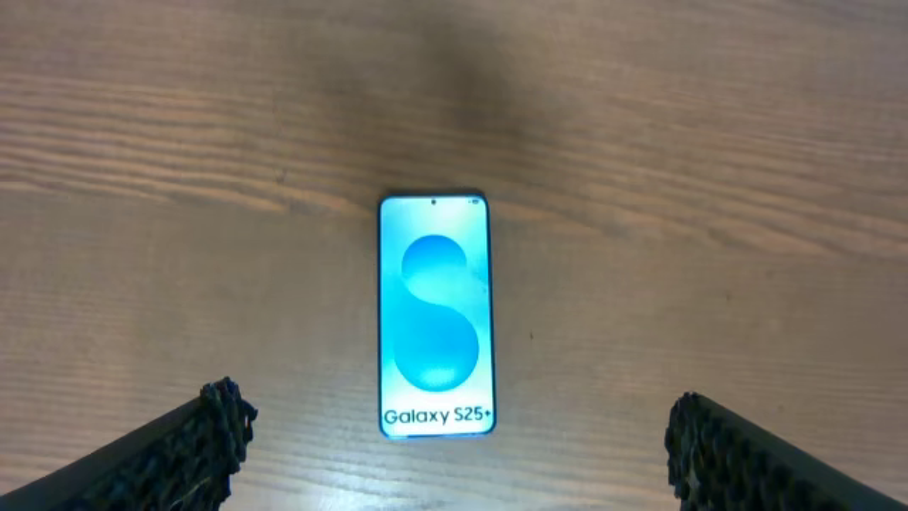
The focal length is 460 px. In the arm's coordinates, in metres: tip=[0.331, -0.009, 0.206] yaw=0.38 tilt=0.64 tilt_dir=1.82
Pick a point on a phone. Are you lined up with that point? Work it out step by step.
Phone: pixel (436, 345)
Where the gripper would land if it went straight down: (424, 364)
Offset right in the image: about 0.008 m
Offset up in the image: about 0.012 m
Image right, in the arm's axes = (cos(yaw), sin(yaw)) = (cos(0.38), sin(0.38)) = (0.929, 0.371)
Image up, in the arm's axes = (-sin(yaw), cos(yaw)) = (-0.371, 0.929)
Move = offset right * image right + offset up * image up = 0.008 * (0.929, 0.371) + 0.012 * (-0.371, 0.929) = (0.003, 0.014) m
New position = tip + move = (0.331, -0.009) + (0.003, 0.014) = (0.334, 0.005) m
Distance to move = sqrt(0.003^2 + 0.014^2) = 0.014 m
Lined up (within 0.02 m)? 0.014 < 0.02, so yes
